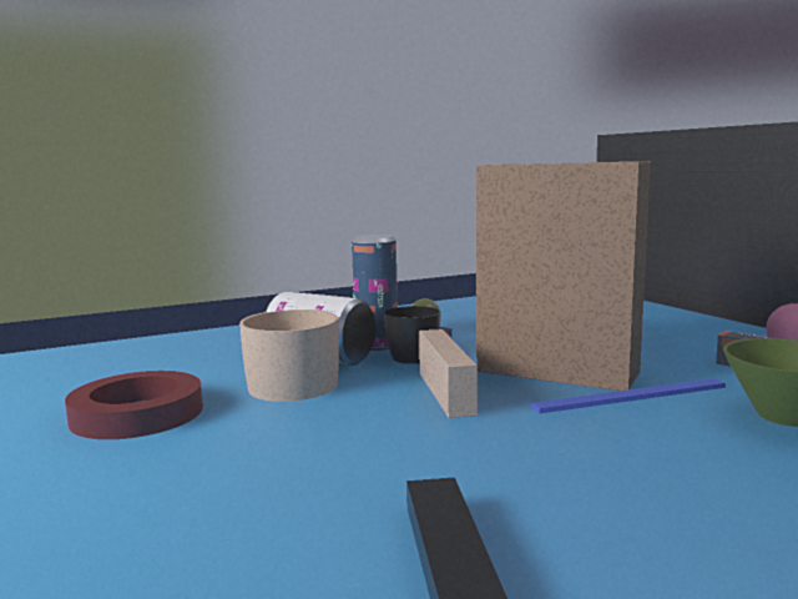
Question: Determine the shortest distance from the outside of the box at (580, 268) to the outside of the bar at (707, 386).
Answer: Approximately 7 mm.

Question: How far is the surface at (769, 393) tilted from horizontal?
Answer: Approximately 60 deg.

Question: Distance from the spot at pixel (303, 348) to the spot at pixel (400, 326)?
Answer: Approximately 140 mm.

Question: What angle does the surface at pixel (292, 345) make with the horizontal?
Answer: Approximately 89 deg.

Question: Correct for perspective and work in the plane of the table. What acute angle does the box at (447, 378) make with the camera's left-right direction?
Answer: Approximately 81 deg.

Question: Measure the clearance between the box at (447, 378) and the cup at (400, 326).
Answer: Approximately 30 mm.

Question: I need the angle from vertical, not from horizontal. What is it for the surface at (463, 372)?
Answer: Approximately 2 deg.

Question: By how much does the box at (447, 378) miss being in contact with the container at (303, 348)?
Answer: Approximately 85 mm.

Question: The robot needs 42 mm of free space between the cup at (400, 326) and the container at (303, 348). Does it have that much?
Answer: Yep.

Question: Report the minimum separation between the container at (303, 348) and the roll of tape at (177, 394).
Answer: Approximately 45 mm.

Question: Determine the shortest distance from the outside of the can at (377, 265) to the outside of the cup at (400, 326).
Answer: Approximately 13 mm.

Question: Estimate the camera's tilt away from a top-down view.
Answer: Approximately 79 deg.

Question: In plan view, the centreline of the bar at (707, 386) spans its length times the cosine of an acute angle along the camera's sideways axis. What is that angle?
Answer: Approximately 17 deg.

